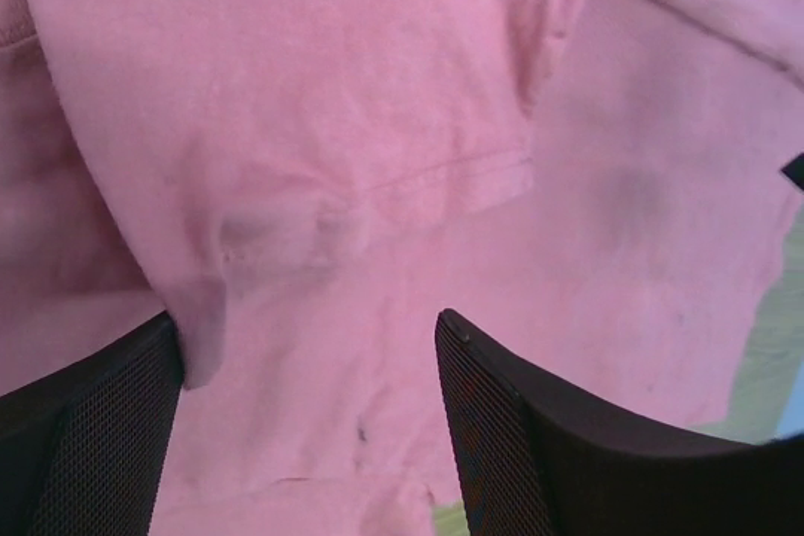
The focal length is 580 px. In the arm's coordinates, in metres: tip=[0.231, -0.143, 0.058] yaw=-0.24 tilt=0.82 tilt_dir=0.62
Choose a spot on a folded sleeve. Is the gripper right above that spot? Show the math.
Folded sleeve: at (297, 110)
Going straight down, the gripper lands at: (229, 266)
Error right in the picture ≈ 0.026 m
Error up in the picture ≈ 0.048 m
Picture right, in the arm's axes = (cos(yaw), sin(yaw)) = (cos(-0.24), sin(-0.24)) = (0.971, -0.238)
Picture up, in the arm's axes = (-sin(yaw), cos(yaw)) = (0.238, 0.971)
Move = error right × picture right + error up × picture up = 0.026 × (0.971, -0.238) + 0.048 × (0.238, 0.971) = (0.037, 0.040) m
New position = tip + move = (0.231, -0.143) + (0.037, 0.040) = (0.268, -0.103) m
Length of the move = √(0.037² + 0.040²) = 0.054 m
Lined up (within 0.02 m)? 0.054 ≥ 0.02, so no
